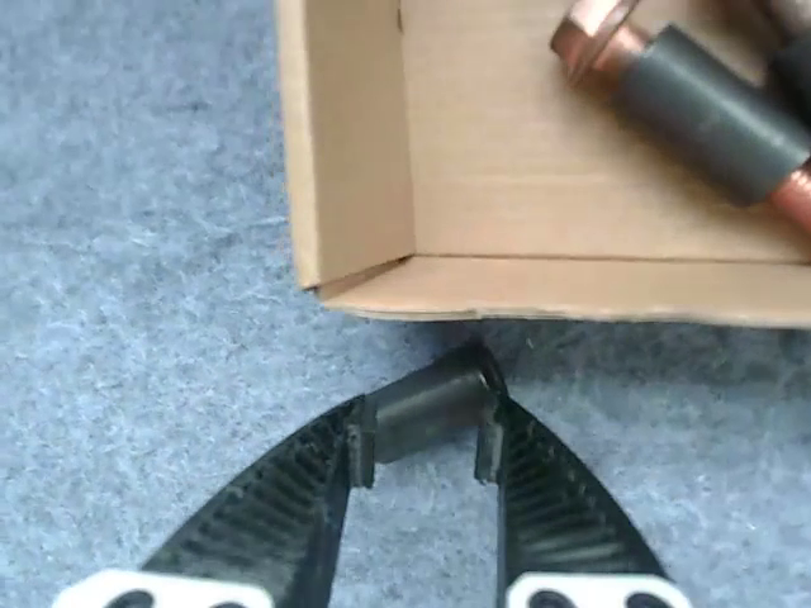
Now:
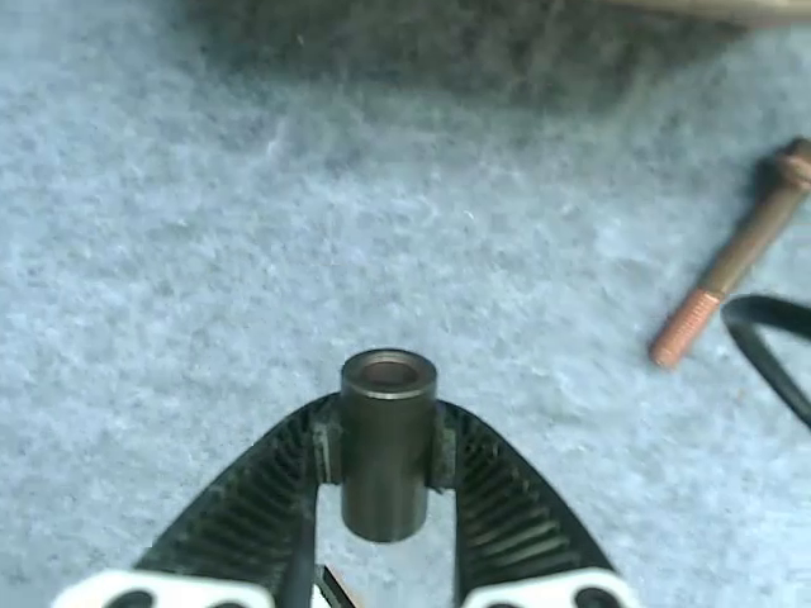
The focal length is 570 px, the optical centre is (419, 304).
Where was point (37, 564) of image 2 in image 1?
out of view
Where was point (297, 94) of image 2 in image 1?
[532, 400]
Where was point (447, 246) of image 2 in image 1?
[722, 560]
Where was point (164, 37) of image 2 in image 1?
[402, 357]
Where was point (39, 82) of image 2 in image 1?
[291, 401]
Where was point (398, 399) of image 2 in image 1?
moved
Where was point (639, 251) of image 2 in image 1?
out of view
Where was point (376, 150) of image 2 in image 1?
[624, 453]
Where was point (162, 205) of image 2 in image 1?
[395, 510]
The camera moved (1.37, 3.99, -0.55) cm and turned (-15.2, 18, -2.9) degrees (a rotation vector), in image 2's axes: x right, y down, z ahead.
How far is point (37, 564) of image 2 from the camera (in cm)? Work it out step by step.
Same point in image 1: out of view, so can't triangulate
Depth ≈ 21.8 cm
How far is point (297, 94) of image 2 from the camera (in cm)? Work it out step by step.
Same point in image 1: (532, 400)
Lens distortion: small
Without the rotation = (532, 400) rotated by (15.2, -18, 2.9) degrees = (349, 247)
Shift in y = 247 - 94 = 153 px
Pixels from centre = 247 - 304 = -57 px
Depth = (focal length * move down - pixels from centre * move ahead) / shift = (570 * 3.99 - (-57) * (-0.55)) / 153 = (2274.3 - 31.35) / 153 = 2242.95 / 153 = 14.7 cm
